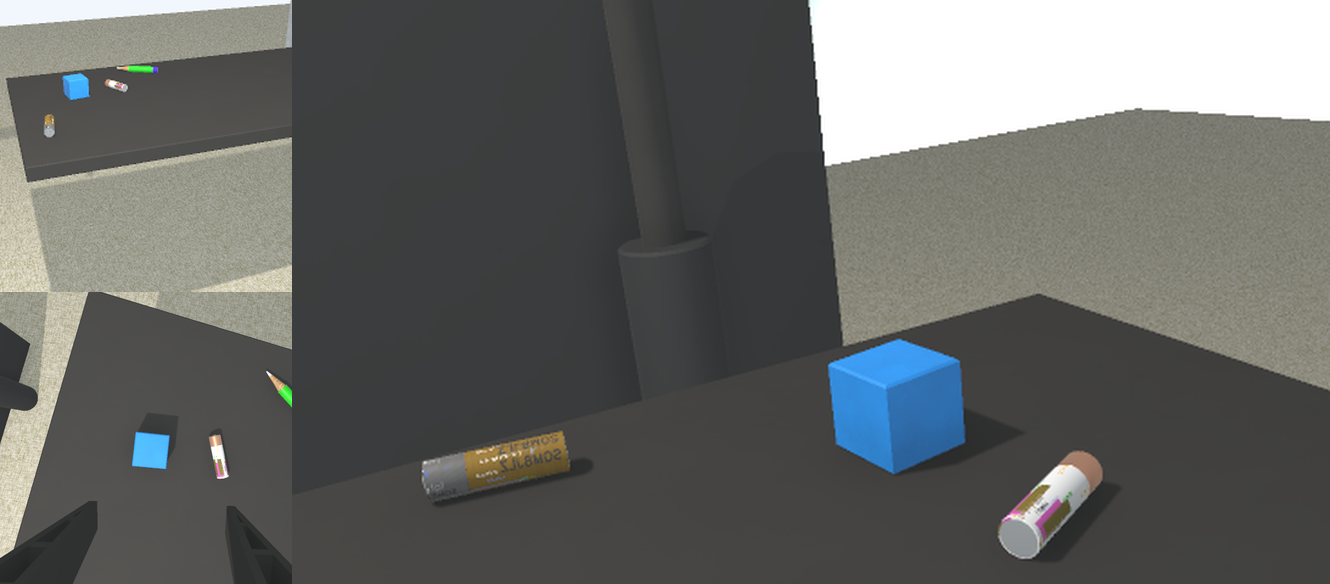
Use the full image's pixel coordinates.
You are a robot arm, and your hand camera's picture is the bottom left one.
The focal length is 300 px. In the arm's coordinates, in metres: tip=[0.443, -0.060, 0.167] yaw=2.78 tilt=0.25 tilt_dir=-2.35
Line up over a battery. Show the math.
Battery: at (218, 456)
Going straight down, the gripper lands at: (156, 463)
Gap right in the image ~ 0.093 m
Gap up in the image ~ 0.011 m
Image right, in the arm's axes = (cos(yaw), sin(yaw)) = (cos(2.78), sin(2.78)) = (-0.935, 0.354)
Image up, in the arm's axes = (-sin(yaw), cos(yaw)) = (-0.354, -0.935)
Move = gap right * image right + gap up * image up = 0.093 * (-0.935, 0.354) + 0.011 * (-0.354, -0.935) = (-0.091, 0.023) m
New position = tip + move = (0.443, -0.060) + (-0.091, 0.023) = (0.352, -0.037) m
Distance to move = sqrt((-0.091)**2 + 0.023**2) = 0.094 m
Lined up to begin with (within 0.02 m)? 0.094 >= 0.02, so no
